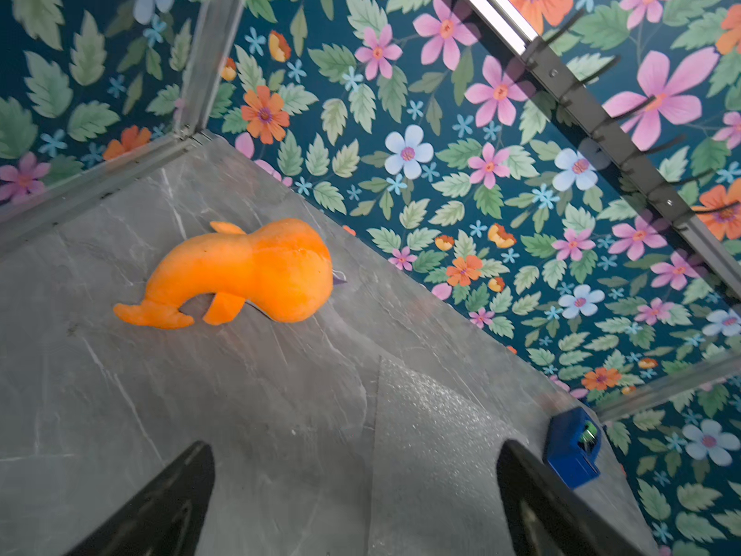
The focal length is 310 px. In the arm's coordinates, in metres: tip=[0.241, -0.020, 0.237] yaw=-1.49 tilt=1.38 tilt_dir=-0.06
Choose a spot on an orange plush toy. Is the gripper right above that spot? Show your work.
Orange plush toy: at (270, 267)
Going straight down, the gripper lands: below the picture
Offset right in the picture ≈ -0.019 m
Offset up in the picture ≈ 0.228 m
Picture right, in the arm's axes = (cos(yaw), sin(yaw)) = (cos(-1.49), sin(-1.49)) = (0.081, -0.997)
Picture up, in the arm's axes = (-sin(yaw), cos(yaw)) = (0.997, 0.081)
Move = offset right * picture right + offset up * picture up = -0.019 * (0.081, -0.997) + 0.228 * (0.997, 0.081) = (0.226, 0.037) m
New position = tip + move = (0.241, -0.020) + (0.226, 0.037) = (0.467, 0.017) m
Length of the move = sqrt(0.226^2 + 0.037^2) = 0.229 m
Lined up (within 0.02 m)? 0.229 >= 0.02, so no
